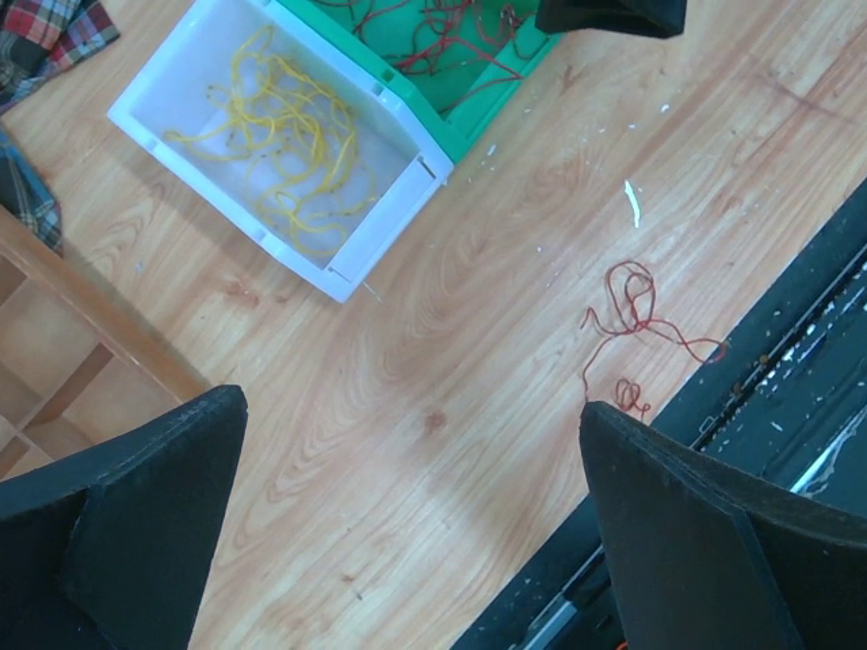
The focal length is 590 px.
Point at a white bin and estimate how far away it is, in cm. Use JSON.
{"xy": [160, 104], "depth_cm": 37.5}
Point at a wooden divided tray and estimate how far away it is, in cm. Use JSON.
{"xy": [29, 375], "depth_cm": 42.1}
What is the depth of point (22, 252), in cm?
37.7
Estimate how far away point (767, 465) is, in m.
0.405
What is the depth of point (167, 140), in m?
0.394
